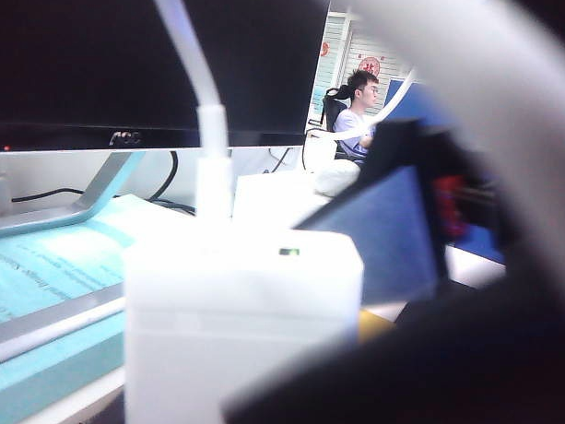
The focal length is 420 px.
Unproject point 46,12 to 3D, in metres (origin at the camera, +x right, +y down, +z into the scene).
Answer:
(-0.116, -0.098, 0.207)

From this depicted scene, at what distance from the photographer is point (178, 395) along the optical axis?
73 millimetres

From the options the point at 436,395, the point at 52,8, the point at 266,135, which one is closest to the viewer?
the point at 436,395

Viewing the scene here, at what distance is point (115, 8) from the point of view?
239 mm

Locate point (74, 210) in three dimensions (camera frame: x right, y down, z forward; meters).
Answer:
(-0.171, -0.001, 0.348)

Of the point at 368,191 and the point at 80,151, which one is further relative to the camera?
the point at 80,151

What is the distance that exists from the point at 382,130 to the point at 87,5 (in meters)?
0.181

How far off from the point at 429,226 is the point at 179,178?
450 mm

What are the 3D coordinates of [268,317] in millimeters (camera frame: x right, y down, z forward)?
(-2, 18, 70)

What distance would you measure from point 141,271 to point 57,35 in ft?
0.647

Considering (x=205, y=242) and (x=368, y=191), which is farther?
(x=368, y=191)

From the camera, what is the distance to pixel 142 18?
25.6cm

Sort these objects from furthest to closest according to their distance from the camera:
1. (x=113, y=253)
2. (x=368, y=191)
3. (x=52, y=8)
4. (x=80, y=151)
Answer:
(x=113, y=253)
(x=80, y=151)
(x=52, y=8)
(x=368, y=191)

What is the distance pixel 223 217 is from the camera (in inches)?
3.22

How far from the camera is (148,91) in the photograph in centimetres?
27.5

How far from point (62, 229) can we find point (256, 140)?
185mm

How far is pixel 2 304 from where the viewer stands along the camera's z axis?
8.84 inches

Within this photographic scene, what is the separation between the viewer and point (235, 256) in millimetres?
71

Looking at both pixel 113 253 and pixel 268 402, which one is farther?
pixel 113 253

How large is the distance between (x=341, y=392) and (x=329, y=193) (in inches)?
19.41

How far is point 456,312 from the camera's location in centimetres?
6.5

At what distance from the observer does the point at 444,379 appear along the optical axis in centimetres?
6.5

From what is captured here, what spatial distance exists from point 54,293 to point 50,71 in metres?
0.123
